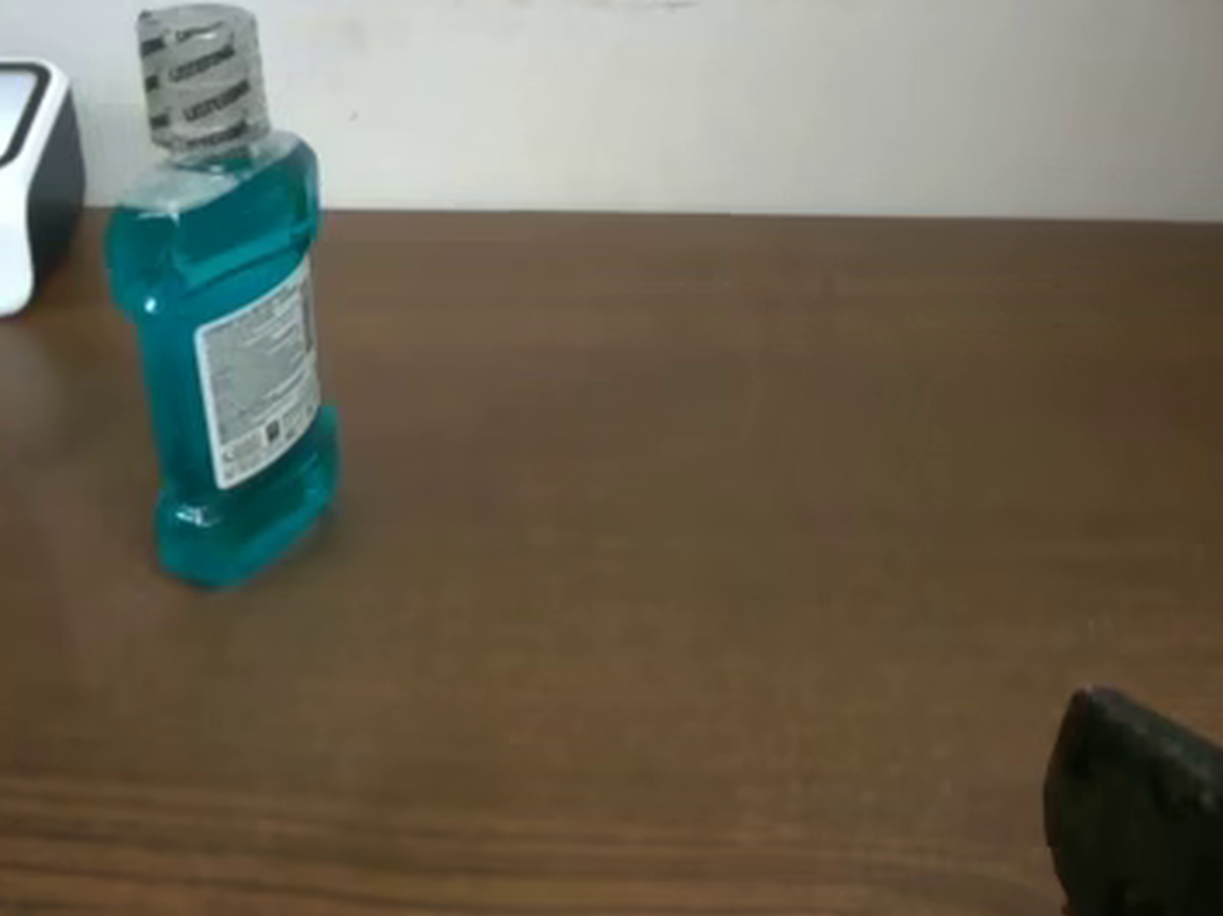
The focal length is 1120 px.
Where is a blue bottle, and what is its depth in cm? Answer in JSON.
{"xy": [215, 218], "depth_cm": 30.1}
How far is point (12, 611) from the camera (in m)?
0.351
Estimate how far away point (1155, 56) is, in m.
0.579
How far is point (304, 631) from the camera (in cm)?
34.4
